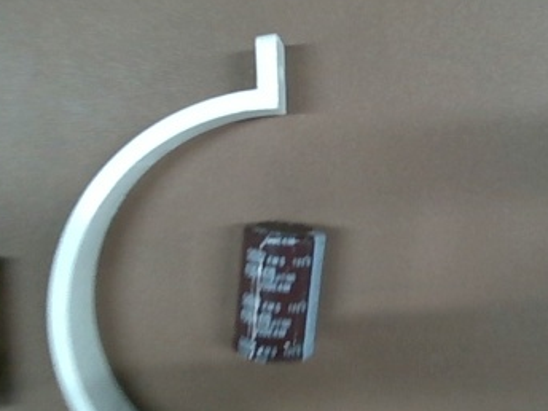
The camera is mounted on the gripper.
[request] What's the z-distance of pixel <133, 59> from the camera?
[reply] 237 mm
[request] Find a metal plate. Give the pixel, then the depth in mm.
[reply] not in this picture
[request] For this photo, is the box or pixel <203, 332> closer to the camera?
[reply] no box in view
[request] Estimate the true distance between pixel <53, 21> and pixel <10, 129>.
[reply] 44 mm
[request] Point to the electrolytic capacitor.
[reply] <279, 293>
